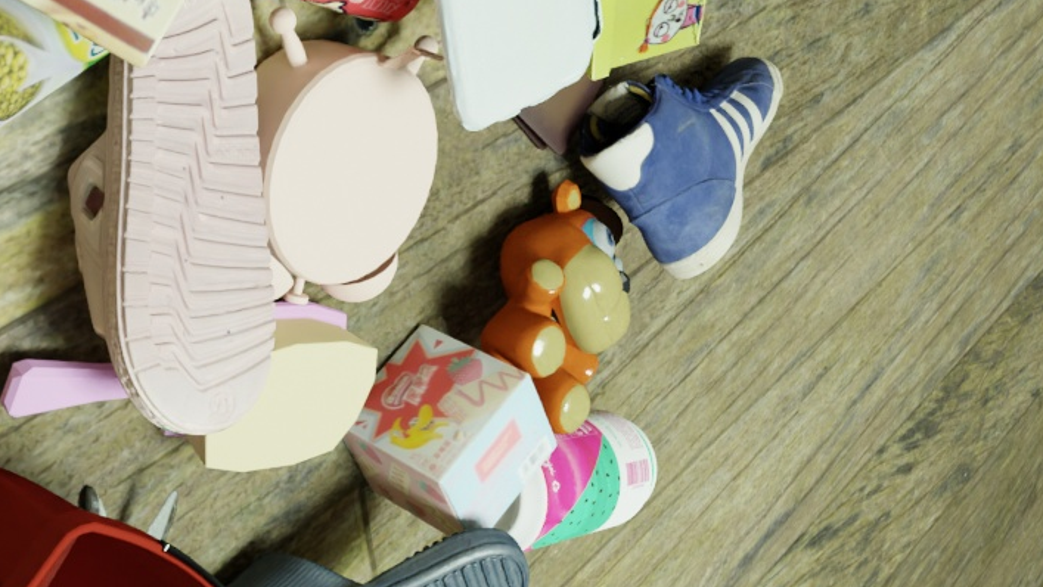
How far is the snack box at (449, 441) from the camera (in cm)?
86.7
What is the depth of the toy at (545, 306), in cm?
91.4
